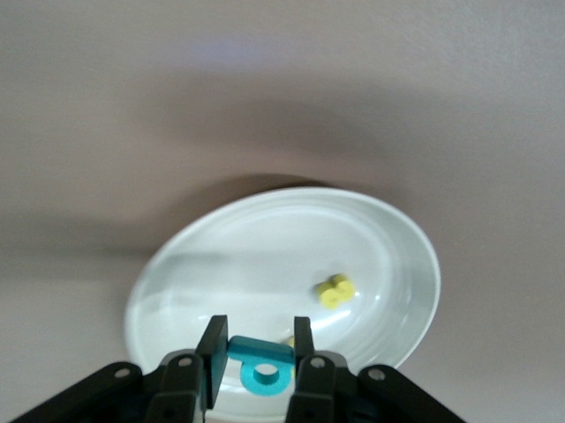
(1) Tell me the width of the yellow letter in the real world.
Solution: 0.025 m.
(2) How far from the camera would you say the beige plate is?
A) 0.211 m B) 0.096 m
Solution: A
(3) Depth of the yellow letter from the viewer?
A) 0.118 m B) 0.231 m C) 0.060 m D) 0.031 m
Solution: B
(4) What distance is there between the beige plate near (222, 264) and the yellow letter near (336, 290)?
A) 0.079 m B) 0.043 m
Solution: A
